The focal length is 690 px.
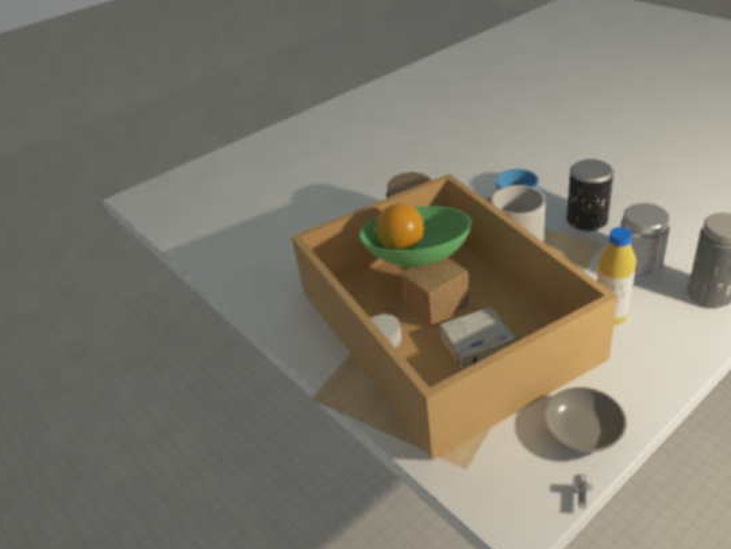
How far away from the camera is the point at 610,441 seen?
856 millimetres

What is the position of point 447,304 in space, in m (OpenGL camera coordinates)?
(0.127, -0.047, -1.057)

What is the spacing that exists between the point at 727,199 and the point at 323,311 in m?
0.769

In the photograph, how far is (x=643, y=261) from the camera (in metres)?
1.076

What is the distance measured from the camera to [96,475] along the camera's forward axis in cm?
169.3

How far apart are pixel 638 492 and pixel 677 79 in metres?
0.973

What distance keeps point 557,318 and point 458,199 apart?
0.271 m

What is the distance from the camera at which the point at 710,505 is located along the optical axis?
1.421m

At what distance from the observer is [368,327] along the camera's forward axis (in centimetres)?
91.0

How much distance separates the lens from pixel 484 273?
114.7 cm

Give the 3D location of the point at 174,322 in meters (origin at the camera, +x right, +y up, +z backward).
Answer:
(-0.562, -0.141, -2.089)

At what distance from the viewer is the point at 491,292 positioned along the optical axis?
1.108 metres

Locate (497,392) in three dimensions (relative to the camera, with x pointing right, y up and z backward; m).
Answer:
(0.169, -0.150, -0.874)

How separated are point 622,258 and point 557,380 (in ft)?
0.637

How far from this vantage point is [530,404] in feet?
3.046

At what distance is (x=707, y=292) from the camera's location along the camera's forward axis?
39.55 inches
